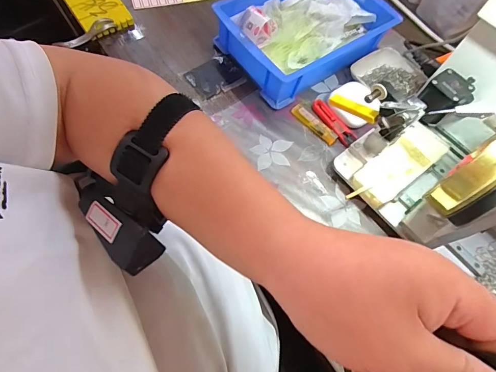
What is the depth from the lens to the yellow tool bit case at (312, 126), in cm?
52.3
